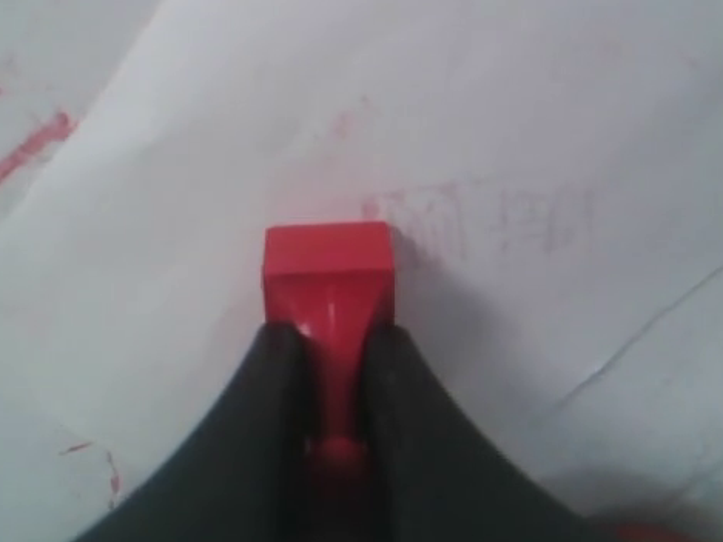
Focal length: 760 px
Q1. Need depth of the red stamp seen at (327, 268) from the camera. Give it in cm. Round it. Tell me briefly.
A1. It's 11 cm away.

Q2. how far away is the red stamp seen at (327, 268) from the white paper seen at (446, 73)
Give it in cm. Round it. Tell me briefly.
A2. Close to 3 cm.

Q3. If I drew a straight line from pixel (5, 536) to pixel (299, 19), how long would it be in cm? Round it. Tell me briefly.
A3. About 11 cm.

